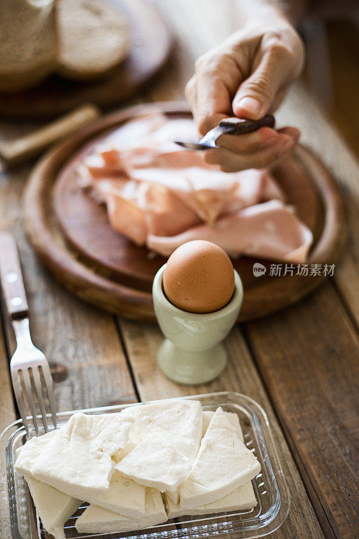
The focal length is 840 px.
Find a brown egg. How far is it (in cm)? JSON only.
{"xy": [199, 277], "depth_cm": 52.9}
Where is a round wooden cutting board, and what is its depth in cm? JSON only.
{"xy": [135, 267], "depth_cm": 64.2}
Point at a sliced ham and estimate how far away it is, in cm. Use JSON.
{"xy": [190, 195], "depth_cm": 64.1}
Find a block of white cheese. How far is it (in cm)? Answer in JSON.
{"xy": [171, 423], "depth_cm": 52.7}
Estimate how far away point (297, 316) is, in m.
0.648
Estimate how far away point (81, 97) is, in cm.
79.3
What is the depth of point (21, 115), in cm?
78.3
